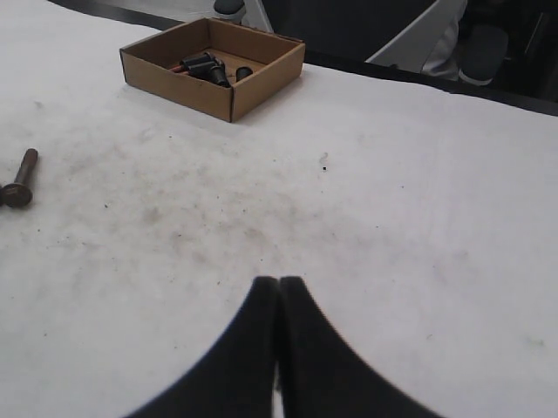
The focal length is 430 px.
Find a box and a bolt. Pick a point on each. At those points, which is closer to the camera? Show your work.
Box: pixel (261, 82), depth ≈ 46.3 cm
Bolt: pixel (20, 176), depth ≈ 33.9 cm
Comparison: 33.9 < 46.3
Closer to the camera: bolt
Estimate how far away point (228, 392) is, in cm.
6.5
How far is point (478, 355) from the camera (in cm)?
25.6
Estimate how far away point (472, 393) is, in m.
0.238
